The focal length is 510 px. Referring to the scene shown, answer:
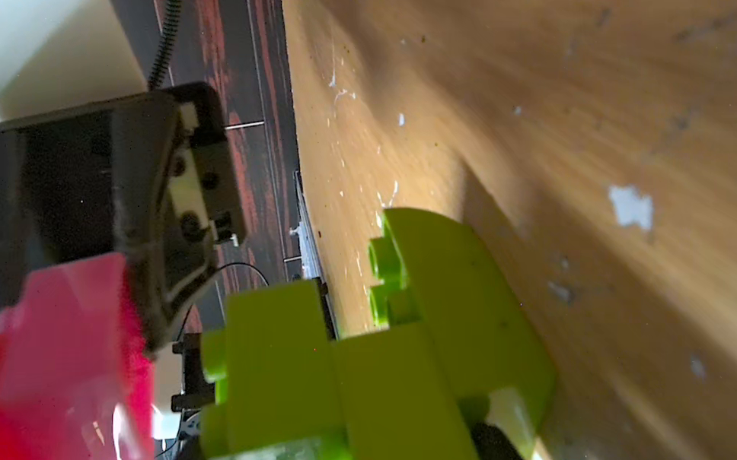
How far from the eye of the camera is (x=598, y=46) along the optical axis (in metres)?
0.07

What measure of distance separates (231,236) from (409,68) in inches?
3.96

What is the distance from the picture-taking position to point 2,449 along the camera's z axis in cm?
8.4

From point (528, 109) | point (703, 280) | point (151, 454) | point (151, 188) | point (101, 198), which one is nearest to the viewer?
point (703, 280)

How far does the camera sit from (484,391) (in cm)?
8.8

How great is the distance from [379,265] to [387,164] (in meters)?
0.07

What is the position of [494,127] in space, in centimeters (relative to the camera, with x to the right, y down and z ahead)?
(2.3, -1.8, 9.6)

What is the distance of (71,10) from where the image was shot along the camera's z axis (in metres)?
0.14

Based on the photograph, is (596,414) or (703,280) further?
(596,414)

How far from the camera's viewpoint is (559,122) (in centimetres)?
7.6

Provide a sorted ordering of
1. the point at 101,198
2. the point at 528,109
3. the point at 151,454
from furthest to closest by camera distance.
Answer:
the point at 101,198, the point at 151,454, the point at 528,109

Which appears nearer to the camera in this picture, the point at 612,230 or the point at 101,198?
the point at 612,230

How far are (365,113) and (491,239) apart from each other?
0.358 ft

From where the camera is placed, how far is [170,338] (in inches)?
5.18

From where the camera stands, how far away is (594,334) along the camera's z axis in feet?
0.26

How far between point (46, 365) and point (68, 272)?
0.84 inches

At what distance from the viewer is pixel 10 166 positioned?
5.47 inches

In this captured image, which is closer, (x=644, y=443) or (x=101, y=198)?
(x=644, y=443)

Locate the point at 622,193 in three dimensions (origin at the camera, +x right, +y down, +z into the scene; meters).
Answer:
(0.031, -0.005, 0.066)

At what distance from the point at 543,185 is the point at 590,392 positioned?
30mm

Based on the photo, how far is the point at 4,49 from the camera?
141mm

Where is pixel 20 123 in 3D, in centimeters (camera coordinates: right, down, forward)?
(-10.9, -3.1, 15.0)

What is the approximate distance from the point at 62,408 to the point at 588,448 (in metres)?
0.09
